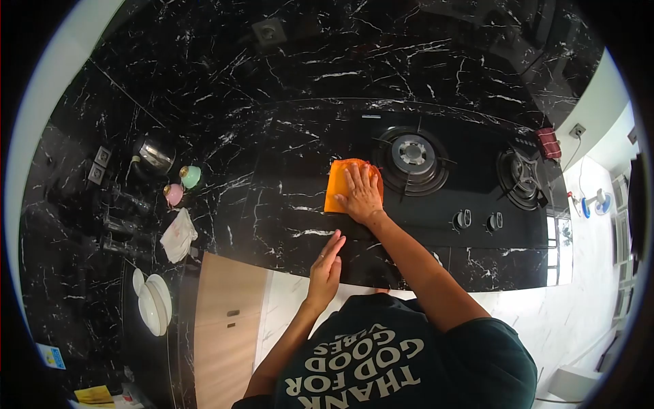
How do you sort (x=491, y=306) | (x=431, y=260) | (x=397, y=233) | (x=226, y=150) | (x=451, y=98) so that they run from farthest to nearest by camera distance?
(x=491, y=306), (x=226, y=150), (x=451, y=98), (x=397, y=233), (x=431, y=260)

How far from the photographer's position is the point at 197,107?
0.82 m

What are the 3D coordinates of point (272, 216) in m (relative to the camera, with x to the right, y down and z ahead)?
(-0.152, 0.027, 0.587)

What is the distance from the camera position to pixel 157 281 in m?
0.58

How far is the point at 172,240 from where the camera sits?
24.63 inches

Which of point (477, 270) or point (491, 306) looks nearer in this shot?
point (477, 270)

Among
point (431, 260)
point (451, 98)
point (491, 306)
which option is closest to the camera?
point (431, 260)

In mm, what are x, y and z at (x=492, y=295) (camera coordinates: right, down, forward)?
(1153, 617, 1012)

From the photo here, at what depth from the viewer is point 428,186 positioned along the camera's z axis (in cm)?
50.7

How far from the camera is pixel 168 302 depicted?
0.56 m

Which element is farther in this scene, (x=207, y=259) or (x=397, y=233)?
(x=207, y=259)

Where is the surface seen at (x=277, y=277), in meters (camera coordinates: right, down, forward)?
(-0.333, 0.483, 1.366)

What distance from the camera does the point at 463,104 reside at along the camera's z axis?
0.55 metres

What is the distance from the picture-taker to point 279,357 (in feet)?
1.05

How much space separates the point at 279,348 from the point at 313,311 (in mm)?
105

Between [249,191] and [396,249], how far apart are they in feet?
1.54

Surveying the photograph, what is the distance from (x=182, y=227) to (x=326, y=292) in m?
0.59

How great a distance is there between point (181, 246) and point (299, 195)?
18.51 inches

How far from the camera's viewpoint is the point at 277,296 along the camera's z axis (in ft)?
4.56

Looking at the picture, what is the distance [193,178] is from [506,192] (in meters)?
1.07

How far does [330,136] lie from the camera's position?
0.63 m

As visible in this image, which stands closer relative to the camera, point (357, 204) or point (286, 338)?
point (286, 338)

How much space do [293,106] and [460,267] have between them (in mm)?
754
